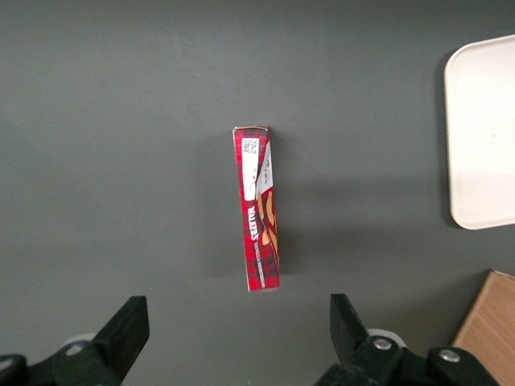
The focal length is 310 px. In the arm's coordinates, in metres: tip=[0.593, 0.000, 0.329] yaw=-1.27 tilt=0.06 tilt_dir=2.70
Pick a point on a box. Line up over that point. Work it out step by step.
Box: at (258, 207)
Spot straight below the gripper: (256, 201)
Gap right in the image ≈ 0.002 m
Gap up in the image ≈ -0.010 m
Image right, in the arm's axes = (cos(yaw), sin(yaw)) = (cos(-1.27), sin(-1.27)) = (0.296, -0.955)
Image up, in the arm's axes = (-sin(yaw), cos(yaw)) = (0.955, 0.296)
Move = gap right × image right + gap up × image up = 0.002 × (0.296, -0.955) + (-0.010) × (0.955, 0.296) = (-0.009, -0.005) m
New position = tip + move = (0.593, 0.000) + (-0.009, -0.005) = (0.584, -0.005) m
Length of the move = √((-0.009)² + (-0.005)²) = 0.010 m
Lined up before moving (within 0.02 m)? 0.010 < 0.02, so yes
